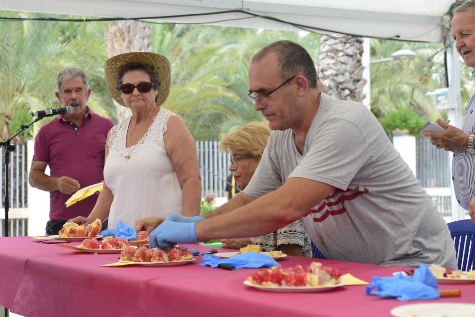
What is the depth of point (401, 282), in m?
1.366
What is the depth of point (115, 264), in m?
1.994
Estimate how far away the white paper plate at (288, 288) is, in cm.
143.9
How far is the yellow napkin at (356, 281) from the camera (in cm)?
158.0
